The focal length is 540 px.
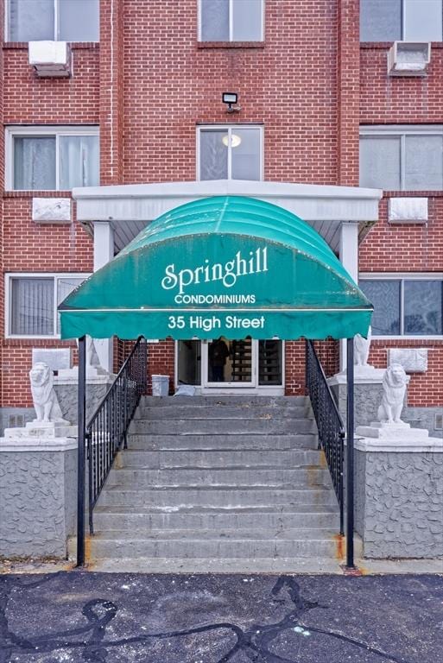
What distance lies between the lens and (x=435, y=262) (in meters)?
10.5

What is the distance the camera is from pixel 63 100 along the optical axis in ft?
35.3

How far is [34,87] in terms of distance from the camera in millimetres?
10766

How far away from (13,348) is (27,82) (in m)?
5.28

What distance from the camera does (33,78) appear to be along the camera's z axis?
1075 cm

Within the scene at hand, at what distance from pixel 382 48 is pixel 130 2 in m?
5.09

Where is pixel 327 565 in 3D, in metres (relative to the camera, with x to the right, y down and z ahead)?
(1.07, 2.36, 5.46)

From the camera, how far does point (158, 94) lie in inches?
423

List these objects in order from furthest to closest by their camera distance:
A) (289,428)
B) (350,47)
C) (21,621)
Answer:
1. (350,47)
2. (289,428)
3. (21,621)

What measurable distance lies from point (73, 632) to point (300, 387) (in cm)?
683

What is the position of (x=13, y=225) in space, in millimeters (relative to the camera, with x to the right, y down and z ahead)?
(-4033, -2050, 10516)

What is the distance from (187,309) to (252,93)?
7275 mm

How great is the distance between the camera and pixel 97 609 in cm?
456

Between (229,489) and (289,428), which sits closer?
(229,489)

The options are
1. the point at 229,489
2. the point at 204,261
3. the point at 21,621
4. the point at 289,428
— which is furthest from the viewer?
the point at 289,428

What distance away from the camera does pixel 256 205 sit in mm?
6512

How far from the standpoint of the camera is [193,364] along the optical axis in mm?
10961

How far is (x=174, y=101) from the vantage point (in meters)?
10.7

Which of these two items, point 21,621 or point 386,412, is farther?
point 386,412

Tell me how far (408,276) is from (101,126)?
6.59 meters

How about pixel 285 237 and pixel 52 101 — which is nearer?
pixel 285 237

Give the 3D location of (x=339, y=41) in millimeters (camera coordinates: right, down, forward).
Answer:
(2299, -5648, 10547)

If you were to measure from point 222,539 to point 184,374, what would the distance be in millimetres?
5210
